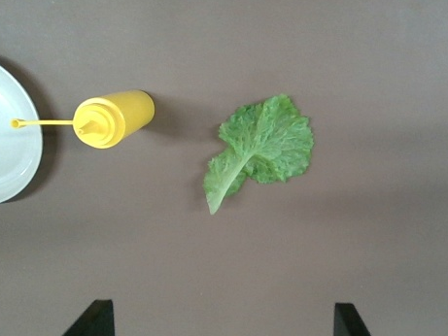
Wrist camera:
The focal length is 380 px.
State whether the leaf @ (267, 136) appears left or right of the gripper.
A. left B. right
B.
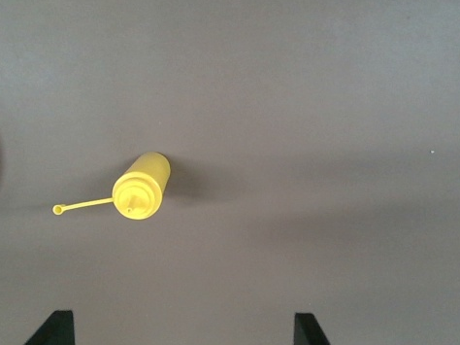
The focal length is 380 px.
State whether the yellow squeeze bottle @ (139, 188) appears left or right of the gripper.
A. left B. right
A.
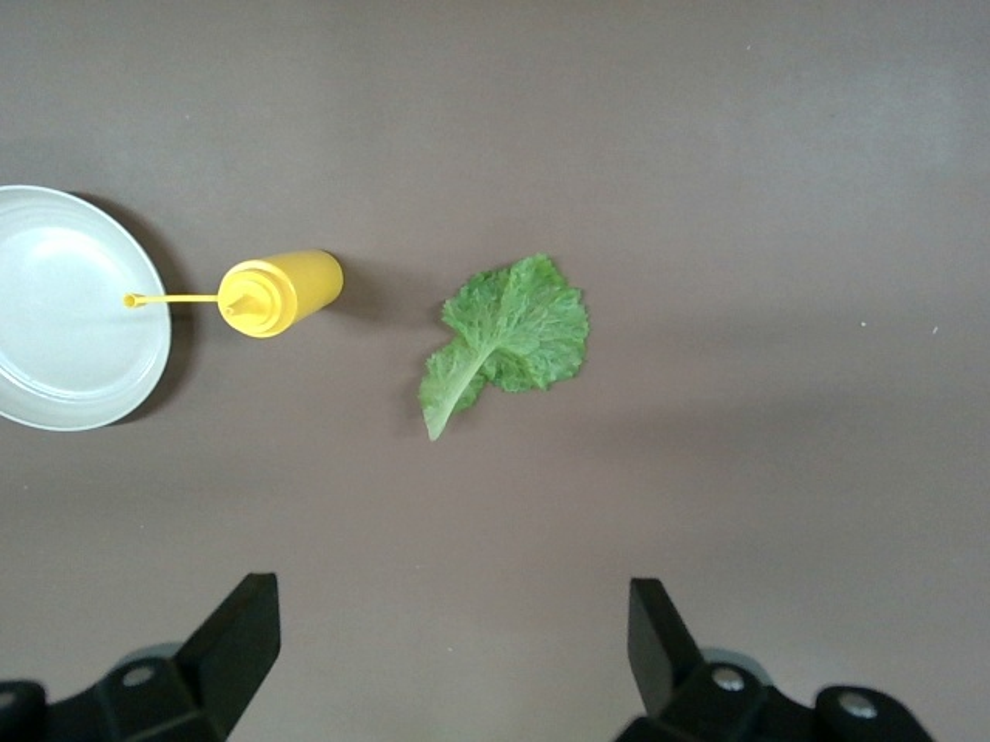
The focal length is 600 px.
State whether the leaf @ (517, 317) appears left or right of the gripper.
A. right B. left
A.
